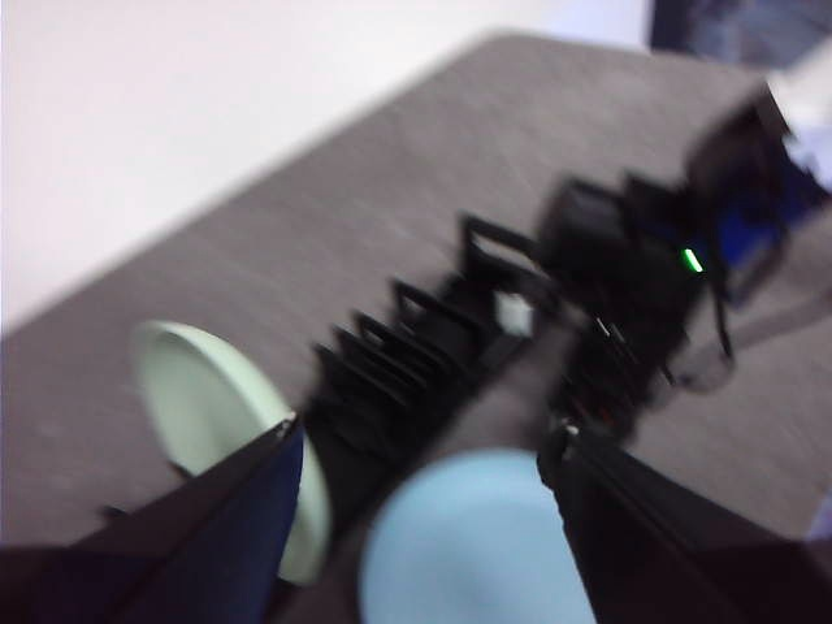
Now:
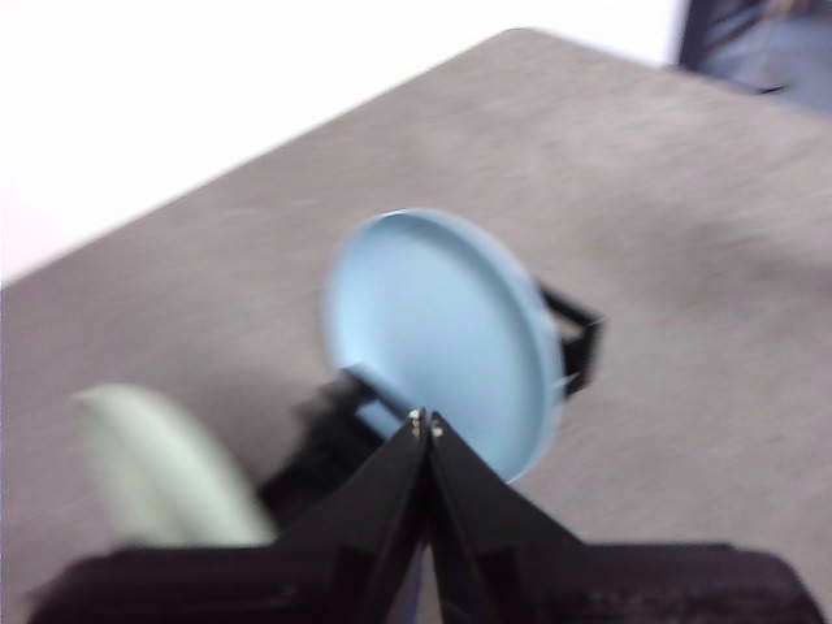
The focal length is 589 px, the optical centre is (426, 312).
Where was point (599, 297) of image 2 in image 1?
hidden
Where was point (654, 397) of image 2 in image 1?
hidden
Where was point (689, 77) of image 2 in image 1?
[649, 53]
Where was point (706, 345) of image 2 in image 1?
hidden
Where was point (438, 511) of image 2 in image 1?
on the gripper
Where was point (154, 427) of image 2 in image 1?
[206, 337]
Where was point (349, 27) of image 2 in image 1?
[335, 50]
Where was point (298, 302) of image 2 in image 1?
[315, 283]
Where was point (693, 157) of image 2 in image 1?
[655, 120]
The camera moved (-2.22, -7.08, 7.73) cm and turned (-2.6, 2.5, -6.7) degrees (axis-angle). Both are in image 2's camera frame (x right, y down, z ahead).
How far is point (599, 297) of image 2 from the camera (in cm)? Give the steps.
In image 1: hidden, so can't triangulate
Depth by eye ~ 58.3 cm
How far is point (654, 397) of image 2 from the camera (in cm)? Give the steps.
In image 1: hidden, so can't triangulate
Depth by eye ~ 49.9 cm
